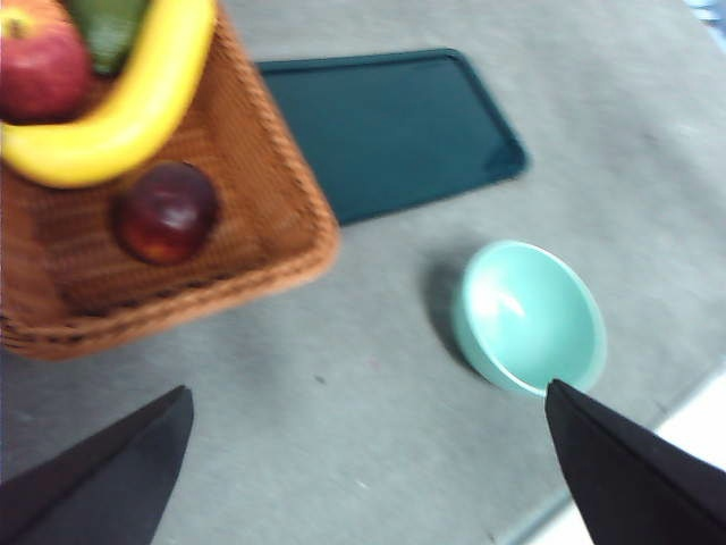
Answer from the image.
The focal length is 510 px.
how far do I still have to push forward to be even with the banana
(in inches)
That'd be 9.3 inches.
Is the separation between the red apple and the tool tip below 20 inches? Answer yes or no.
Yes
how much do i slide the jaws over and up or down so they're lined up on the plum
(in inches)
I'd say 4.6 inches to the left and 0.0 inches up.
If I want the fingers aimed exactly at the banana, how do I shift them without going forward (inches)?
6.4 inches to the left and 2.1 inches up should do it.
In the direction the gripper is pointing, how far off is the plum (inches)?
Still 7.2 inches.
